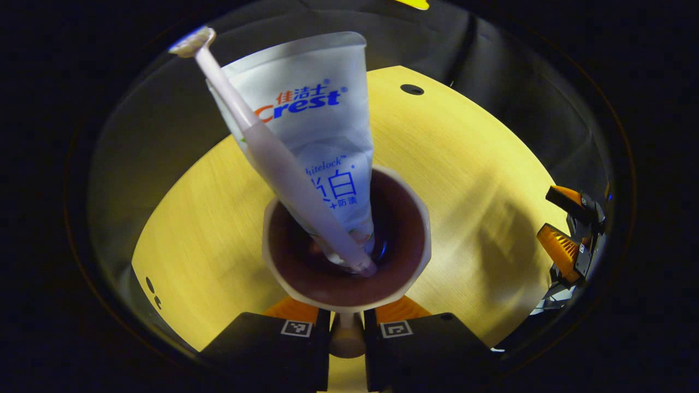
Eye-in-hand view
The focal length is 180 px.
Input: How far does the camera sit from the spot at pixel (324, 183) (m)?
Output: The depth is 0.060 meters.
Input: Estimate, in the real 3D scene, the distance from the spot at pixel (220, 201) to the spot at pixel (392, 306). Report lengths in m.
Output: Around 0.251 meters, point to point.
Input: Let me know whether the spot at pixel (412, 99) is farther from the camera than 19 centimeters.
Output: Yes
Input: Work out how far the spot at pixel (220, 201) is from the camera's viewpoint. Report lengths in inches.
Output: Somewhere near 8.0 inches.
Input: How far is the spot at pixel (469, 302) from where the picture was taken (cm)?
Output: It's roughly 14.7 centimeters from the lens.
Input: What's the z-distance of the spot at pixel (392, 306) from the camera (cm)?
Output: Looks like 7.7 centimeters.
